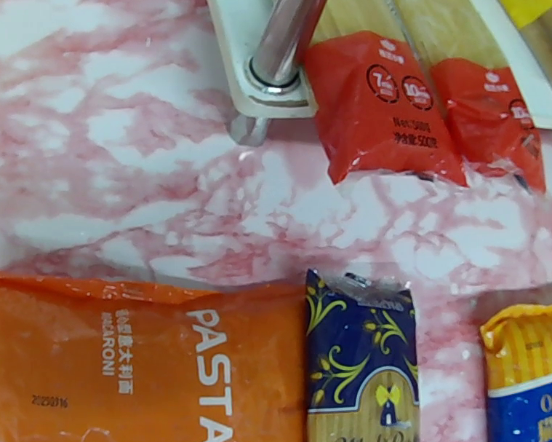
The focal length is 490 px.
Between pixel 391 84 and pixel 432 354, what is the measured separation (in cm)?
17.1

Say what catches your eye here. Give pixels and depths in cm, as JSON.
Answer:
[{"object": "orange bag", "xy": [141, 413], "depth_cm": 19.2}, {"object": "dark blue spaghetti pack", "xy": [361, 397], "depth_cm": 23.2}]

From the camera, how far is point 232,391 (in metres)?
0.213

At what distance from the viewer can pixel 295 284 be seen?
0.941 ft

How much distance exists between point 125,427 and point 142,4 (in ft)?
0.973

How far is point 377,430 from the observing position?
23.0cm

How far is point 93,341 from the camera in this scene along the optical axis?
198 mm

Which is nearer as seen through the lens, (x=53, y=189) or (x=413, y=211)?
(x=53, y=189)

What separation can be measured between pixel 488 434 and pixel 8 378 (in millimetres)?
297

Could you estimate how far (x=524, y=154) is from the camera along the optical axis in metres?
0.242

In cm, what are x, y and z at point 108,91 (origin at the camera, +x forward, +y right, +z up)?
(30.1, -10.6, 8.7)

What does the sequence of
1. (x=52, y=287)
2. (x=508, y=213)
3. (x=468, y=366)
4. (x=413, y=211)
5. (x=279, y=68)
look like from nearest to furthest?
1. (x=52, y=287)
2. (x=279, y=68)
3. (x=468, y=366)
4. (x=413, y=211)
5. (x=508, y=213)

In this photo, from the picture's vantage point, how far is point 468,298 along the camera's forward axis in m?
0.322

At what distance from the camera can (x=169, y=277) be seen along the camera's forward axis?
0.268 m

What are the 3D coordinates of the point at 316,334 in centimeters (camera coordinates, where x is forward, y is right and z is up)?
(24.2, 2.1, -5.6)

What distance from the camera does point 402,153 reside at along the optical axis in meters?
0.222

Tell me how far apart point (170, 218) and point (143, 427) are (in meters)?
0.127

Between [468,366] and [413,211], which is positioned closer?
[468,366]
